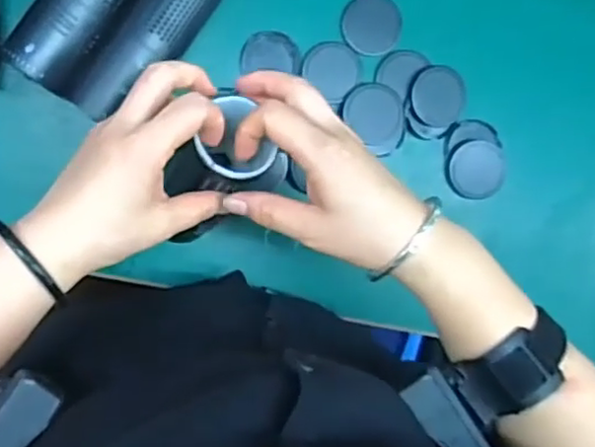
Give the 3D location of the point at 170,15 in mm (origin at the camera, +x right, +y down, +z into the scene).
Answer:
(-95, -155, 474)

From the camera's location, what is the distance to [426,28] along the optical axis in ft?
1.972

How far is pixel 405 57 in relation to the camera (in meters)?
0.567

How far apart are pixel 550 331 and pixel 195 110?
0.227 m

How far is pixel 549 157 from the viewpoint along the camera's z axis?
1.971ft

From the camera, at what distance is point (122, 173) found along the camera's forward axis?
1.127 feet

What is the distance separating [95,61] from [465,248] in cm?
29.5

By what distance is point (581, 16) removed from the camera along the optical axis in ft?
2.028

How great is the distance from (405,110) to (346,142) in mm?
208

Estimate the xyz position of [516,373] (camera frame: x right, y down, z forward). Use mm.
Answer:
(112, 76, 356)

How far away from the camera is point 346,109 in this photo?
552mm

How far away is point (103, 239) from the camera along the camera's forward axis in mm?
347

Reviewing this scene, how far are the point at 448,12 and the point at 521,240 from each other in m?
0.216

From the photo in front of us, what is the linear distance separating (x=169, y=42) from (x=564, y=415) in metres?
0.354

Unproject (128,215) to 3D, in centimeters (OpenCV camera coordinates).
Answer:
(-9.1, -0.5, 34.9)

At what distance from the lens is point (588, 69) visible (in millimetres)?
629

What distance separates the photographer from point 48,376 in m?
0.353

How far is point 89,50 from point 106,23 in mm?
24
